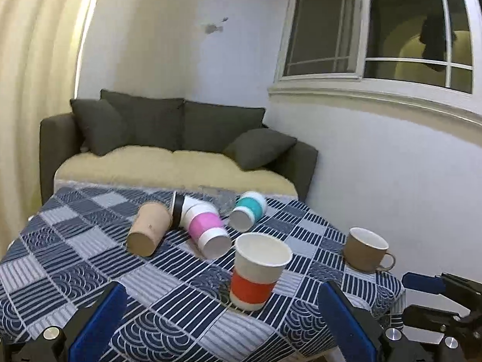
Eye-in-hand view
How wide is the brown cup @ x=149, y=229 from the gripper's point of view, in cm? 5.8 centimeters
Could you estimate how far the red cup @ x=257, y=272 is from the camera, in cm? 27.4 centimeters
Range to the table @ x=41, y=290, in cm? 24.7 centimeters
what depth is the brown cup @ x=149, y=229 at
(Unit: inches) 14.7 inches
